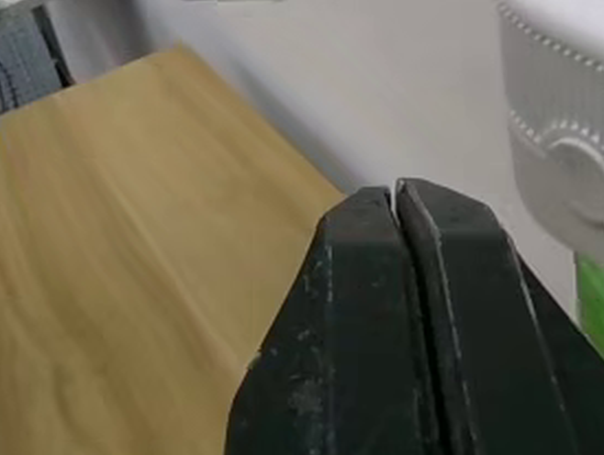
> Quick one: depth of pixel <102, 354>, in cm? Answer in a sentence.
The z-distance from the camera to pixel <102, 354> is 43.2 centimeters.
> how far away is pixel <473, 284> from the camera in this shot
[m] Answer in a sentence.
From the lens, pixel <473, 284> is about 0.075 meters away.
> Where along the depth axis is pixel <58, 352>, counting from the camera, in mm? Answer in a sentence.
Looking through the camera, pixel <58, 352> is about 439 millimeters away.
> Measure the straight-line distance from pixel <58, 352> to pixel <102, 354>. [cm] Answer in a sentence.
From pixel <58, 352> to pixel <102, 354> it is 2.4 centimeters.
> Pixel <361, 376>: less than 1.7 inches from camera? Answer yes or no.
No
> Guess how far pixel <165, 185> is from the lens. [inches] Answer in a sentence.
The distance from the camera to pixel <165, 185> is 20.8 inches.
